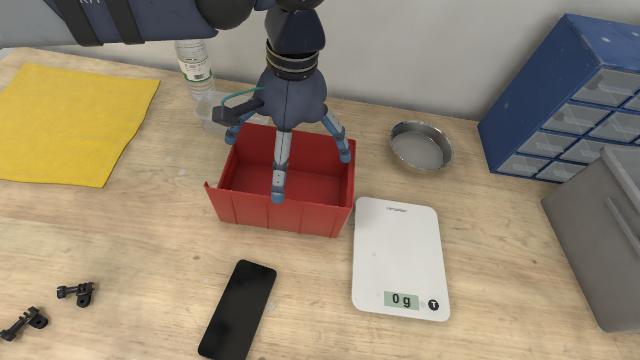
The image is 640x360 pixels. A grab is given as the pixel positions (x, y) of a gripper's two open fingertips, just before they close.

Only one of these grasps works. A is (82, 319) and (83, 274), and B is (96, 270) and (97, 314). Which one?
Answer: A

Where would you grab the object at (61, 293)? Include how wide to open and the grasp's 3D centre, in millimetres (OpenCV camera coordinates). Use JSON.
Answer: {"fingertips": [[52, 289], [102, 297]], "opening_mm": 78, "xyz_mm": [-376, 177, 460]}

